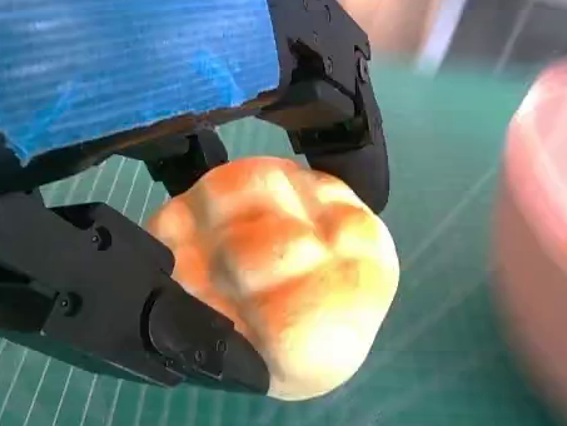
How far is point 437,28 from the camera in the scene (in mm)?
1100

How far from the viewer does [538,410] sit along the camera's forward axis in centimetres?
20.1

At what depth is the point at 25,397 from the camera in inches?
7.01

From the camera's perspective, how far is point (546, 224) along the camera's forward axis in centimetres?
14.4

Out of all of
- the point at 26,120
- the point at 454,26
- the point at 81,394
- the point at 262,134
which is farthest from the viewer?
the point at 454,26

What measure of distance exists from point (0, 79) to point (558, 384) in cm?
17.6

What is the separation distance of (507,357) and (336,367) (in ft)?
0.449

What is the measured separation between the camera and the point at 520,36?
1106 millimetres

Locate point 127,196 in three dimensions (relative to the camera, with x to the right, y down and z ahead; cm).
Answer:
(-8.2, -0.9, 26.0)

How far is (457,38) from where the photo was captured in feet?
3.775

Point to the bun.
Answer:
[287,270]

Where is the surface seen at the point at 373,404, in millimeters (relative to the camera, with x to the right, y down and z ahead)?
(36, 77, 194)

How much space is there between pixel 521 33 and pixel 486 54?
92 mm

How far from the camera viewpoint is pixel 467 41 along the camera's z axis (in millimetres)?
1152

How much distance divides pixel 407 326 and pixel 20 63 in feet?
0.666

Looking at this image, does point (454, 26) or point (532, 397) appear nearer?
point (532, 397)

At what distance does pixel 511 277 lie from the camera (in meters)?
0.168

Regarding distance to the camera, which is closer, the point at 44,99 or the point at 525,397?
the point at 44,99
